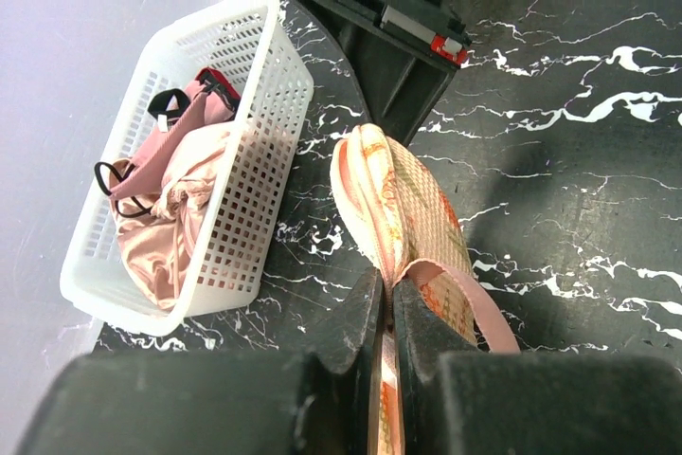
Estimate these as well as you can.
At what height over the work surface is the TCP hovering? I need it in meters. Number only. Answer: 0.178
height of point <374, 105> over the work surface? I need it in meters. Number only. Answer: 0.123
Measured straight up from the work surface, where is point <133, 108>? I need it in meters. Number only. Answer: 0.096
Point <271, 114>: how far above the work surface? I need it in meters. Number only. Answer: 0.060
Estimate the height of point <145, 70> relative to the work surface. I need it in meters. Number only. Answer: 0.098
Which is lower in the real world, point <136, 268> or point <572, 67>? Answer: point <572, 67>
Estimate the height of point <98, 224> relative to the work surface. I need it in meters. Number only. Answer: 0.089
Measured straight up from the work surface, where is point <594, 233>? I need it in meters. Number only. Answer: 0.000
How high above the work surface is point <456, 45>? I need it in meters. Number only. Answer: 0.139
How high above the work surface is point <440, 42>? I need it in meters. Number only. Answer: 0.142
